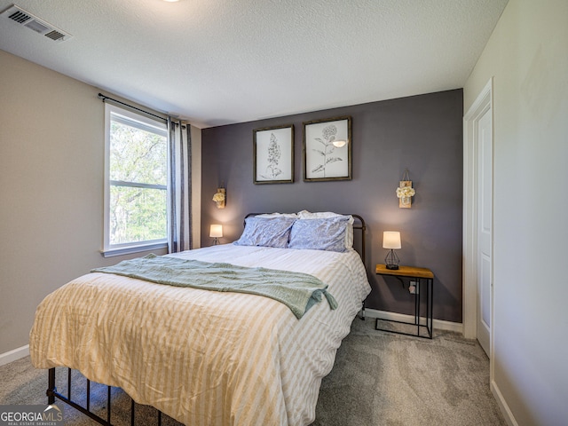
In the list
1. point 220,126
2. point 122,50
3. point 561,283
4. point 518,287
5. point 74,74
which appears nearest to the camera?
point 561,283

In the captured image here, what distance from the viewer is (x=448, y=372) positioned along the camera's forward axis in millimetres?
2008

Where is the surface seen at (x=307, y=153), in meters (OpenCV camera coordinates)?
(0.32, -0.82, 3.46)

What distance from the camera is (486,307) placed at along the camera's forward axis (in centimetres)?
231

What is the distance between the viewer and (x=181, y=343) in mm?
1160

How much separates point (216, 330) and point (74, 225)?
2.42 metres

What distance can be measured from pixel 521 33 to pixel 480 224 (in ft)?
5.41

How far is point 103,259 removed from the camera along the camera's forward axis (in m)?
2.87

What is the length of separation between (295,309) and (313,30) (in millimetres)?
1940

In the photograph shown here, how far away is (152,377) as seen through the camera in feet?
3.98

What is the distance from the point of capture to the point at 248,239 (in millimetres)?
3230

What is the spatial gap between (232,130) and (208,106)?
0.71 metres

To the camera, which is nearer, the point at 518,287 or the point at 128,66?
the point at 518,287

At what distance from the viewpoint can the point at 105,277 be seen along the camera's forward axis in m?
1.66

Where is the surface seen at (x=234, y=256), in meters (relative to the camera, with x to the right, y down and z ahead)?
(-0.49, 0.42, 2.50)

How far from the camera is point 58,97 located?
2.48 meters

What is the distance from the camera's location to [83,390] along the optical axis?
1.79 meters

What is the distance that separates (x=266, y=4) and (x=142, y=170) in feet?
8.36

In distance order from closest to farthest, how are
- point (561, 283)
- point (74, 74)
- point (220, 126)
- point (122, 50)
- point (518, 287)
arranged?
point (561, 283), point (518, 287), point (122, 50), point (74, 74), point (220, 126)

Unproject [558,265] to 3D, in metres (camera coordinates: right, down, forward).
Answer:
(1.18, 0.23, 1.08)

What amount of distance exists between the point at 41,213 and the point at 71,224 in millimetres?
261

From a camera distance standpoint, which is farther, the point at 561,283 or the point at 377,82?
the point at 377,82

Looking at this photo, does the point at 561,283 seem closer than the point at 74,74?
Yes
